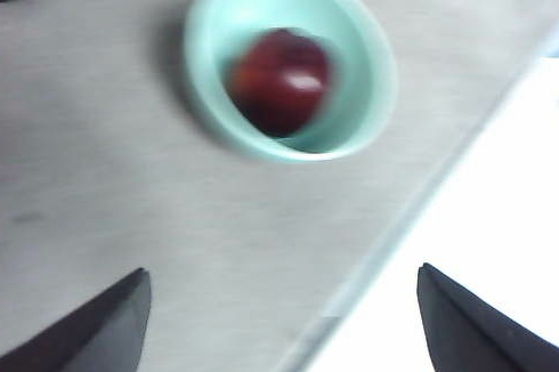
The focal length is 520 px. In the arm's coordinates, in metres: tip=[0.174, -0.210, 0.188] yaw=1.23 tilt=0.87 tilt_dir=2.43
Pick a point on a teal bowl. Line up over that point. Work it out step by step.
Teal bowl: pixel (252, 0)
Spot straight below the gripper: (160, 344)
Gap right in the image ≈ 0.029 m
Gap up in the image ≈ 0.195 m
Image right, in the arm's axes = (cos(yaw), sin(yaw)) = (cos(1.23), sin(1.23)) = (0.334, 0.942)
Image up, in the arm's axes = (-sin(yaw), cos(yaw)) = (-0.942, 0.334)
Move = gap right · image right + gap up · image up = 0.029 · (0.334, 0.942) + 0.195 · (-0.942, 0.334) = (-0.174, 0.092) m
New position = tip + move = (0.174, -0.210) + (-0.174, 0.092) = (0.000, -0.118) m
Distance to move = √((-0.174)² + 0.092²) = 0.197 m
Lined up before moving (within 0.02 m)? 0.197 ≥ 0.02, so no
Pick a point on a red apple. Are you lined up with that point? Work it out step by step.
Red apple: pixel (278, 83)
Spot straight below the gripper: (160, 344)
Gap right in the image ≈ 0.041 m
Gap up in the image ≈ 0.130 m
Image right, in the arm's axes = (cos(yaw), sin(yaw)) = (cos(1.23), sin(1.23)) = (0.334, 0.942)
Image up, in the arm's axes = (-sin(yaw), cos(yaw)) = (-0.942, 0.334)
Move = gap right · image right + gap up · image up = 0.041 · (0.334, 0.942) + 0.130 · (-0.942, 0.334) = (-0.109, 0.082) m
New position = tip + move = (0.174, -0.210) + (-0.109, 0.082) = (0.065, -0.128) m
Distance to move = √((-0.109)² + 0.082²) = 0.136 m
Lined up (within 0.02 m)? 0.136 ≥ 0.02, so no
